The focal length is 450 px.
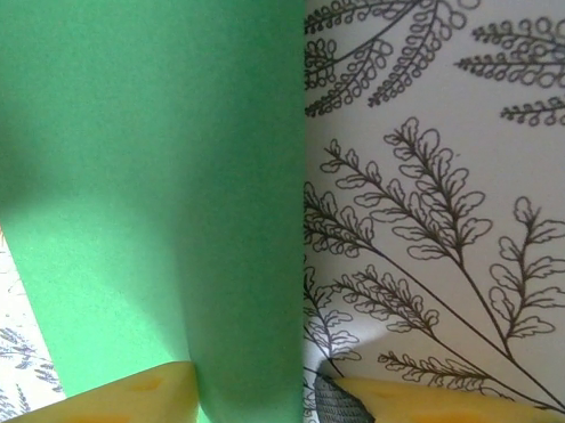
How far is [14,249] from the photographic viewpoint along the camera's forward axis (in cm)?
12.0

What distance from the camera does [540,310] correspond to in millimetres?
63

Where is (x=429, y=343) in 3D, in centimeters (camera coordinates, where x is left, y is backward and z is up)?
(-2.4, -7.4, -2.2)

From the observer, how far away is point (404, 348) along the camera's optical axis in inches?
3.01

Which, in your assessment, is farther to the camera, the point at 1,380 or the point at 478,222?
the point at 1,380

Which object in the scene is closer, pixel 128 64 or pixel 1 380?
pixel 128 64

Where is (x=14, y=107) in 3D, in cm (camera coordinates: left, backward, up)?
(5.7, -9.3, 2.2)

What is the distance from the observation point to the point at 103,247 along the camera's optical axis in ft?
0.329

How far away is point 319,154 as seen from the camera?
0.067 meters

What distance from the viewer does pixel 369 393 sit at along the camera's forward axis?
0.259ft

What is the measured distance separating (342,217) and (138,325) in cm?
6.4

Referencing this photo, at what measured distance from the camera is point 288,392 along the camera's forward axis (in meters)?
0.090

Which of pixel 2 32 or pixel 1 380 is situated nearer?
pixel 2 32

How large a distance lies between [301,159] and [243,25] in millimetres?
21

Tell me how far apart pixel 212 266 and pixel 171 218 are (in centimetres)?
1.2

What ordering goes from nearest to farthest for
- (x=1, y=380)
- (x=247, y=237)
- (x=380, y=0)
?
(x=380, y=0)
(x=247, y=237)
(x=1, y=380)

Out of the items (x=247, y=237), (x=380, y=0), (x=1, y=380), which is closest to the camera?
(x=380, y=0)

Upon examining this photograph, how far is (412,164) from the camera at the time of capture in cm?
6.1

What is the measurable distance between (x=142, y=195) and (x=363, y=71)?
49 mm

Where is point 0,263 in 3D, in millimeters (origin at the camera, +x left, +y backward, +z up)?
(83, -128, -15)

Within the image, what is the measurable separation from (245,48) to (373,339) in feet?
0.173

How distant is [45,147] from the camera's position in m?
0.094
